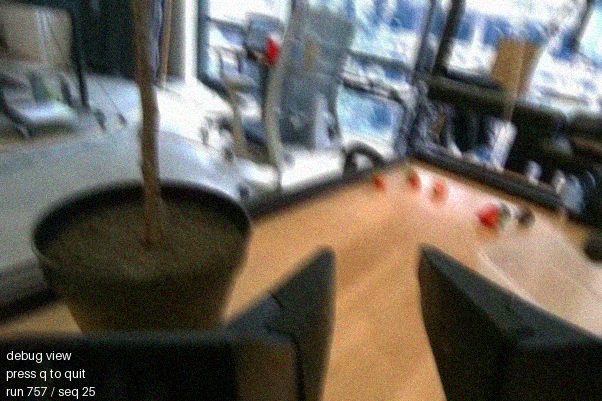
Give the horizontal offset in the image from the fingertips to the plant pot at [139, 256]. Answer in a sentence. Relative to the jaws, the side-to-side position of the plant pot at [139, 256] is 13.8 cm left.
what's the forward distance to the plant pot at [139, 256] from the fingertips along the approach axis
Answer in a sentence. The axial distance from the jaws to the plant pot at [139, 256] is 10.4 cm.
